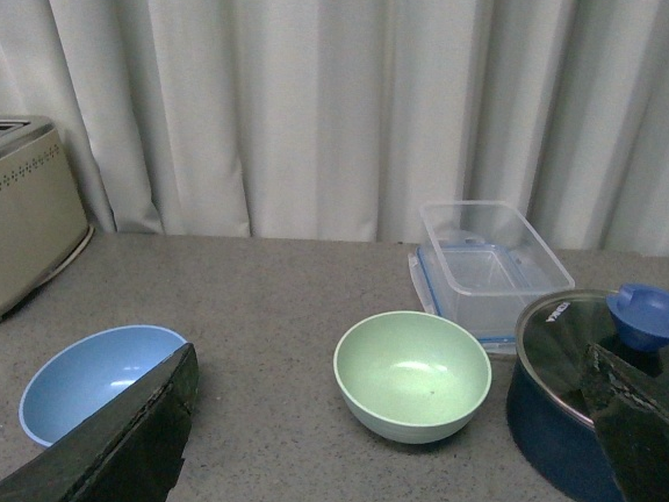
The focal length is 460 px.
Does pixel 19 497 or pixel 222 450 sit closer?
pixel 19 497

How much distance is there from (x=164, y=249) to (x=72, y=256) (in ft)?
0.403

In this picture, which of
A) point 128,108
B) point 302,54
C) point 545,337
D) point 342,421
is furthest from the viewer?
point 128,108

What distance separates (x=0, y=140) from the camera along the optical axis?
0.529 meters

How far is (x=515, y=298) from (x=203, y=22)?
459 mm

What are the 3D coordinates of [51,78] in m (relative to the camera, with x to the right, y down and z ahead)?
(-0.359, -0.219, 0.587)

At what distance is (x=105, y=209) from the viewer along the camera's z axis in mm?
693

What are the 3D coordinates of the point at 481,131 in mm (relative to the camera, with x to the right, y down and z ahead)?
(200, -162, 626)

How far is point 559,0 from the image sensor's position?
0.514m

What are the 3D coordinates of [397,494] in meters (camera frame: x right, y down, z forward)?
(0.049, 0.186, 0.351)

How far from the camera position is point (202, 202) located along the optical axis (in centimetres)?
66.6

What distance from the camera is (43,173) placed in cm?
58.5

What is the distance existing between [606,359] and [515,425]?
332mm

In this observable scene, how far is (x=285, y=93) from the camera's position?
0.578 metres

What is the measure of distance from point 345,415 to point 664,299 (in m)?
0.271

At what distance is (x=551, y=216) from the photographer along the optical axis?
0.673 metres

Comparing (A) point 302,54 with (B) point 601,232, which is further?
(B) point 601,232

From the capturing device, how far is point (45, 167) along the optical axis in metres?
0.590

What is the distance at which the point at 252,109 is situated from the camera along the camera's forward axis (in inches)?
23.67

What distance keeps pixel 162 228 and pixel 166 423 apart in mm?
673

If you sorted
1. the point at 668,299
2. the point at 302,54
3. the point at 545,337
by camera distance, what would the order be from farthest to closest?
the point at 302,54
the point at 545,337
the point at 668,299

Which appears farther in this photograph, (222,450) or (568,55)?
(568,55)

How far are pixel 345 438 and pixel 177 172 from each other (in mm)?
428
